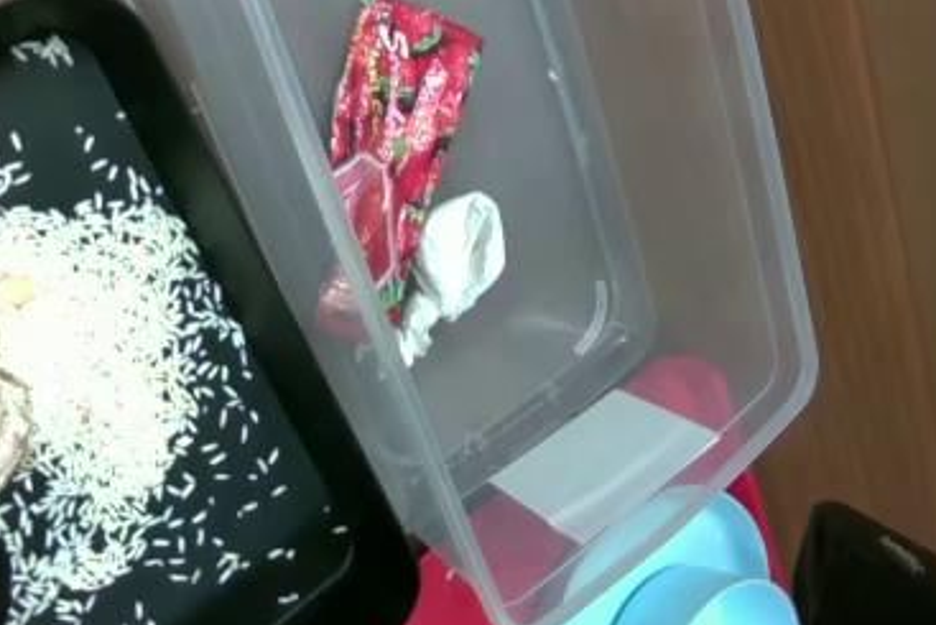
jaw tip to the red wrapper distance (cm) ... 26
